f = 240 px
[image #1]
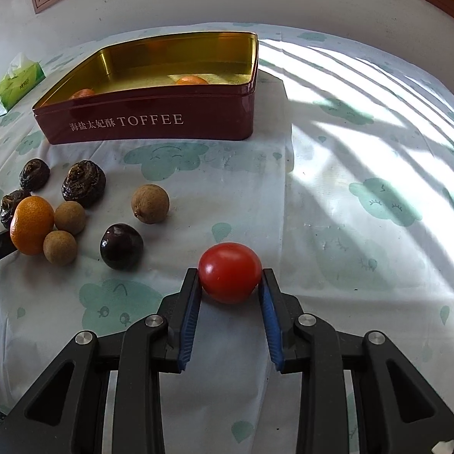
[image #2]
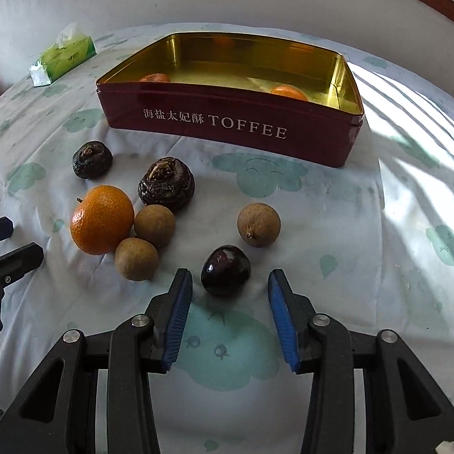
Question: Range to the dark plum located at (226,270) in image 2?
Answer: approximately 0.11m

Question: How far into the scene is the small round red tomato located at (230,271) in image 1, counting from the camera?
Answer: approximately 0.10m

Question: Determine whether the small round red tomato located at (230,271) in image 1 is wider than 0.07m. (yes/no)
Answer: no

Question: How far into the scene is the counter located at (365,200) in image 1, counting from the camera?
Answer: approximately 0.16m

